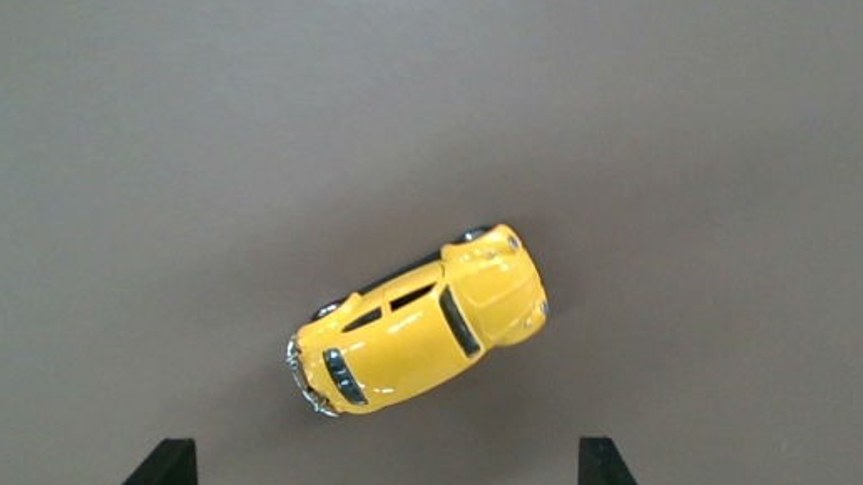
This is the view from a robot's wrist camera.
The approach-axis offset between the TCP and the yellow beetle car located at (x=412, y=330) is 85 millimeters.
